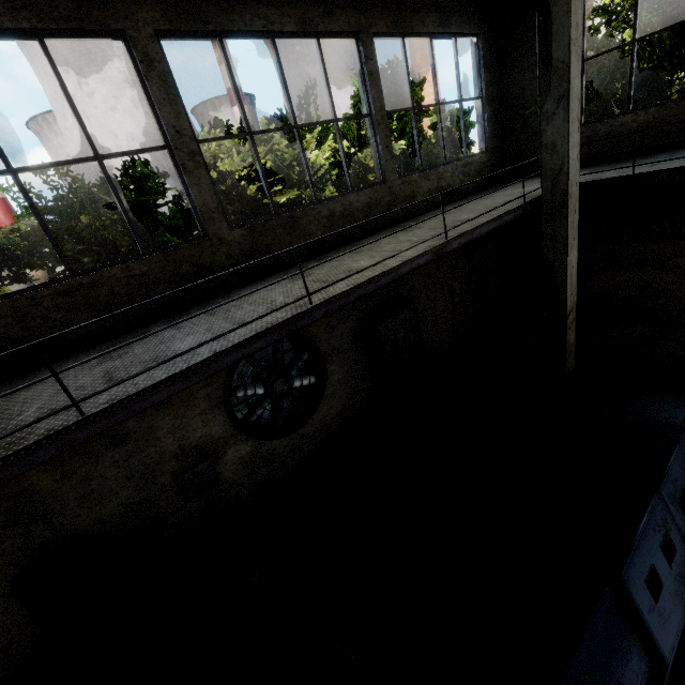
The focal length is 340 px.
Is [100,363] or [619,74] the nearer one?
[100,363]

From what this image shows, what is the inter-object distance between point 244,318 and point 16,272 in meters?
12.4

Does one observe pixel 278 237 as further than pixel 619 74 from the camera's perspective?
No

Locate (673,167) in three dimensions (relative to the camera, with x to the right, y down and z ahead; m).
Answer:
(5.50, -2.91, 5.69)

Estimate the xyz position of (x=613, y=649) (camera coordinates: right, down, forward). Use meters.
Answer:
(2.12, 2.40, 2.68)

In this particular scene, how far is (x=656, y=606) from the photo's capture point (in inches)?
114

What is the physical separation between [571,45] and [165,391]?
24.8 ft

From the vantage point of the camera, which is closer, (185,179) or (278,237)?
(185,179)

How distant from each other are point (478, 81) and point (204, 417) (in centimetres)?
1038

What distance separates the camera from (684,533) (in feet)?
10.9

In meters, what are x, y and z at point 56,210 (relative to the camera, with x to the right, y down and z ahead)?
(-11.62, -5.37, 13.91)

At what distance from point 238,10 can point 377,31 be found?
289 centimetres

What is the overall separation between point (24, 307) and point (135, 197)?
630 inches

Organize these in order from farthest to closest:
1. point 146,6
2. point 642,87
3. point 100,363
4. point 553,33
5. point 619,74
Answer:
1. point 619,74
2. point 642,87
3. point 553,33
4. point 146,6
5. point 100,363

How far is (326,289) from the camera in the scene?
434 centimetres

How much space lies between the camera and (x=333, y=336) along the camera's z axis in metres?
7.29

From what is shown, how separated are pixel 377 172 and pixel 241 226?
11.5 feet

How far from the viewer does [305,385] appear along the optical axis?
7.68 meters

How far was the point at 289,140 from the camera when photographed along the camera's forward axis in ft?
38.5

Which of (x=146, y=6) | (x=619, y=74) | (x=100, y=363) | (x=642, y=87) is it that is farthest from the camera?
(x=619, y=74)

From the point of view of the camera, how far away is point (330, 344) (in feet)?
23.9

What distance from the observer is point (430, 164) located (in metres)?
18.9

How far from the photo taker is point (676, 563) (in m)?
3.16
